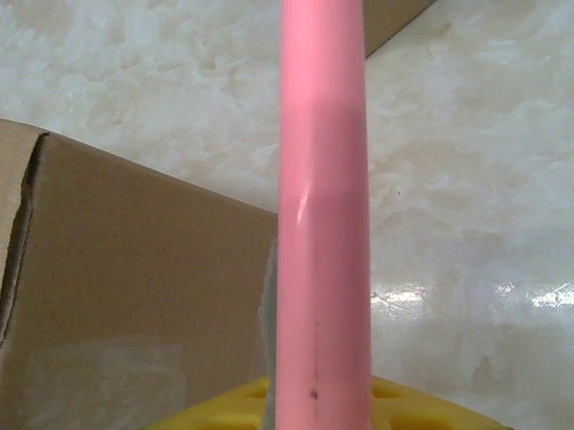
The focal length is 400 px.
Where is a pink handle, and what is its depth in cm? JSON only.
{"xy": [324, 396], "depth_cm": 5.1}
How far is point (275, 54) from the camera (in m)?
0.257
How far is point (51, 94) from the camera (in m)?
0.328
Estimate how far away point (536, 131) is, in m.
0.199
